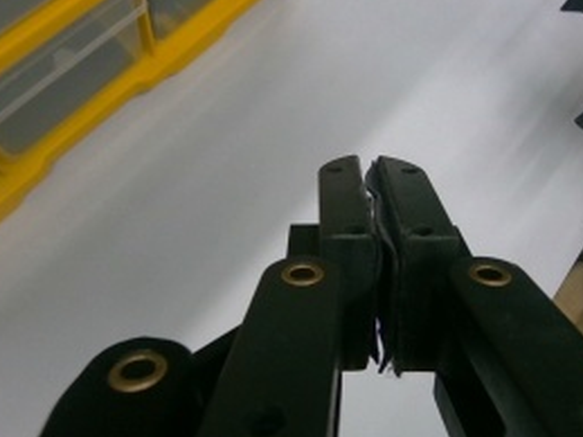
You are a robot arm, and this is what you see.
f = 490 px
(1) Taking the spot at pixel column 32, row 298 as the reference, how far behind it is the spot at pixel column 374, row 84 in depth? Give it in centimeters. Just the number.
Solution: 7.8
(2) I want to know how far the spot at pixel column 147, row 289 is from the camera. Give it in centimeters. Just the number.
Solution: 33.8
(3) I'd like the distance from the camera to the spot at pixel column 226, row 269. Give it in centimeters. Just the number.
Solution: 35.0
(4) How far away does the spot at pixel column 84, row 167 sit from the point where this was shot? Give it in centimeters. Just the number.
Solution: 35.0
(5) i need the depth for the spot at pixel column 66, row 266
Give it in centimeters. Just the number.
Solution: 33.3
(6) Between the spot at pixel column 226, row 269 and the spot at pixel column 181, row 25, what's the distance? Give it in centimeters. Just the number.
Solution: 17.6
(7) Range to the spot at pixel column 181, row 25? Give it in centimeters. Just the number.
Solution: 35.6
